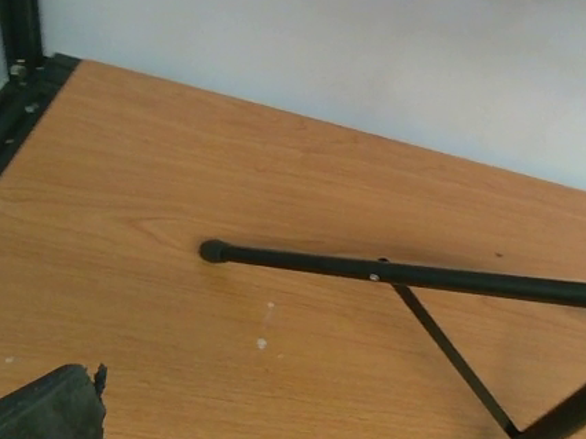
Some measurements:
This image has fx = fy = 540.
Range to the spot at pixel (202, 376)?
It's roughly 37.2 centimeters from the lens.
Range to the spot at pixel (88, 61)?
It's roughly 56.2 centimeters from the lens.
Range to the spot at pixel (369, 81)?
It's roughly 56.0 centimeters from the lens.
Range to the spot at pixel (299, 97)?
It's roughly 58.3 centimeters from the lens.
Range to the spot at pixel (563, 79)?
It's roughly 53.5 centimeters from the lens.
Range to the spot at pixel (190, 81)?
It's roughly 58.1 centimeters from the lens.
